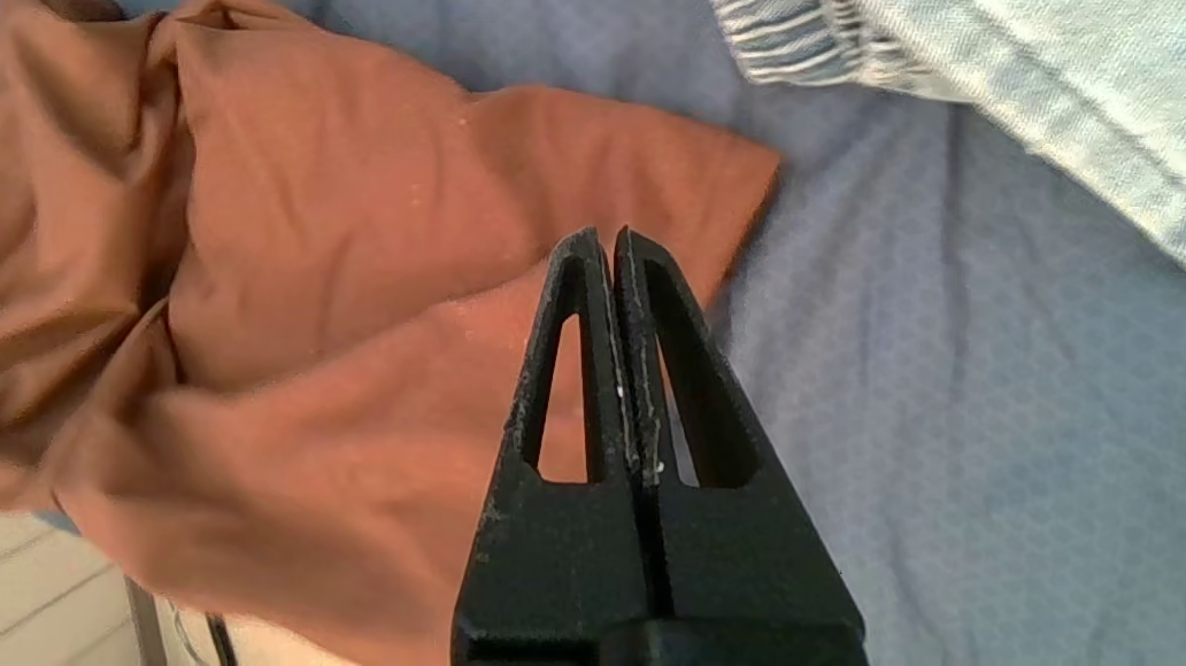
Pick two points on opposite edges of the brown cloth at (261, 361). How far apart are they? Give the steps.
Physical size ≈ 22.7 cm
Edges: (189, 604), (358, 41)
Apparent size = √((358 − 189)² + (604 − 41)²) = 588 px
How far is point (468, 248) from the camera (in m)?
0.266
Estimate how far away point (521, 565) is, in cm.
7.3
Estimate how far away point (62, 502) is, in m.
0.292
